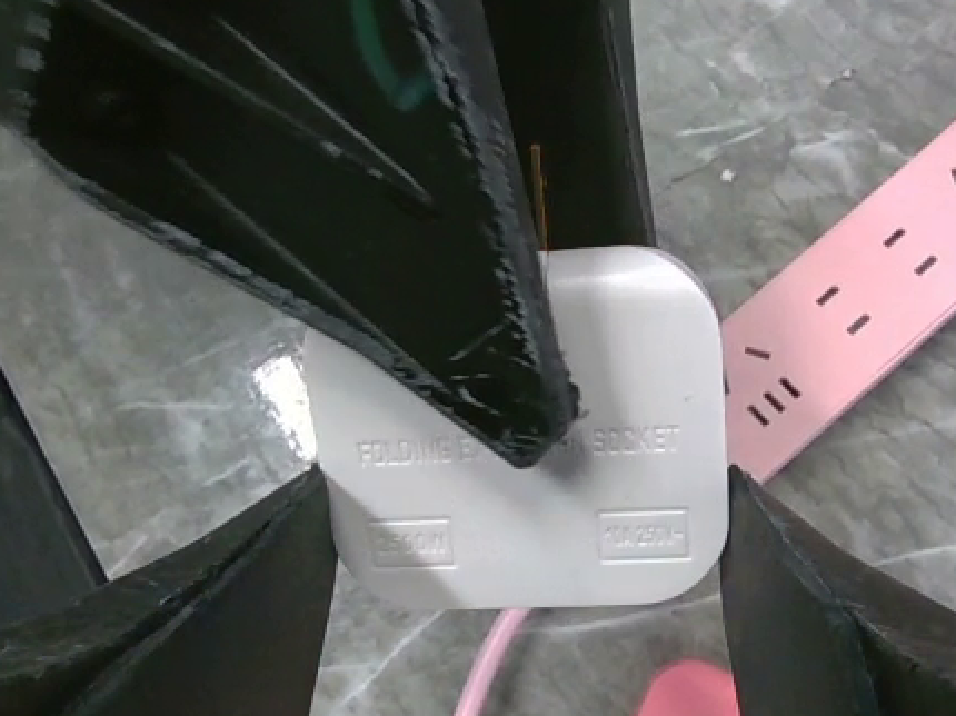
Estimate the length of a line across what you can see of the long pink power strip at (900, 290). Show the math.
Real span ≈ 4.4 cm
Endpoints: (840, 222), (935, 330)
Span in pixels = √((935 - 840)² + (330 - 222)²) = 144 px
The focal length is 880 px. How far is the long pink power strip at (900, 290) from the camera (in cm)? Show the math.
Distance from the camera = focal length × real span / span in pixels = 880 × 4.4 / 144 = 26.9 cm
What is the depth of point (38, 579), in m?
0.294
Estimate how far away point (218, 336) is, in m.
0.308
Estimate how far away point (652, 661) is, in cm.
27.9
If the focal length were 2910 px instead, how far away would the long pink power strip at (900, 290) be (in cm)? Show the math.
Distance from the camera = focal length × real span / span in pixels = 2910 × 4.4 / 144 = 88.9 cm
